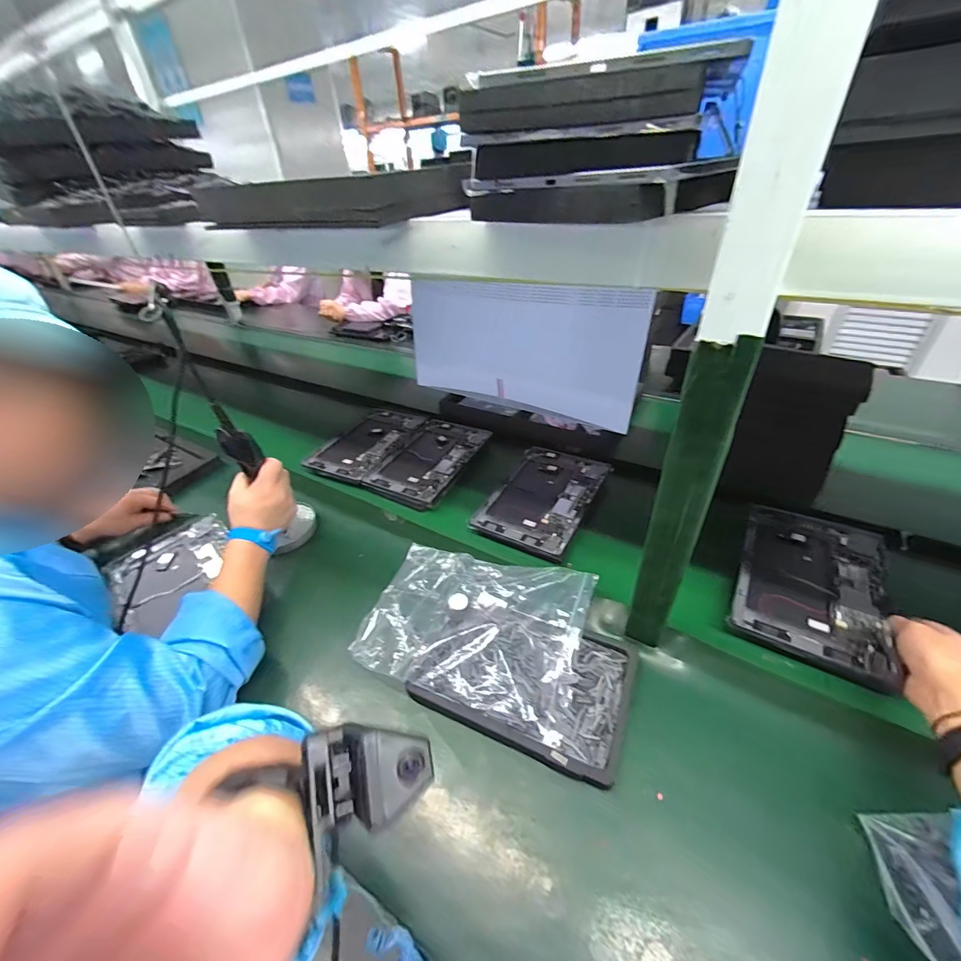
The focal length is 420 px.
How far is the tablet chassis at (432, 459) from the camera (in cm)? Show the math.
Endpoints: (361, 486), (489, 433)
Physical span ~ 29.1 cm
Apparent span = sqrt((489 - 361)**2 + (486 - 433)**2) = 139 px
Depth = focal length * physical span / apparent span = 420 * 29.1 / 139 = 87.9 cm
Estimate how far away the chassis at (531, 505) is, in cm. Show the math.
Endpoints: (564, 453), (513, 547)
Physical span ~ 19.3 cm
Apparent span = sqrt((564 - 513)**2 + (547 - 453)**2) = 107 px
Depth = focal length * physical span / apparent span = 420 * 19.3 / 107 = 75.8 cm
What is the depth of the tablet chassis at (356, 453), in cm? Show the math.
Endpoints: (301, 463), (426, 418)
Physical span ~ 30.0 cm
Apparent span = sqrt((426 - 301)**2 + (463 - 418)**2) = 133 px
Depth = focal length * physical span / apparent span = 420 * 30.0 / 133 = 94.7 cm
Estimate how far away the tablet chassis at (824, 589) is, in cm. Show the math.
Endpoints: (726, 620), (898, 660)
Physical span ~ 24.5 cm
Apparent span = sqrt((898 - 726)**2 + (660 - 620)**2) = 177 px
Depth = focal length * physical span / apparent span = 420 * 24.5 / 177 = 58.1 cm
